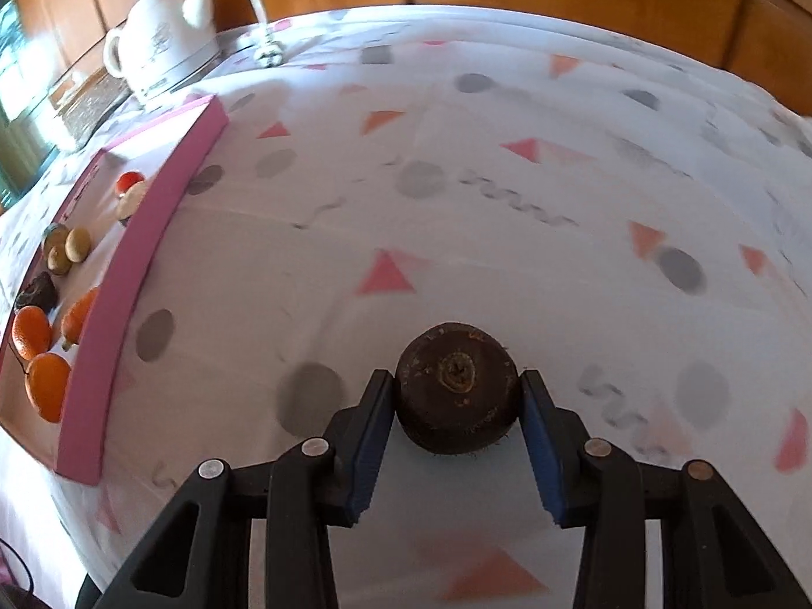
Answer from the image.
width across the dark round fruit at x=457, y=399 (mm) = 39
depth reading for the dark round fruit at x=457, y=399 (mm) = 105
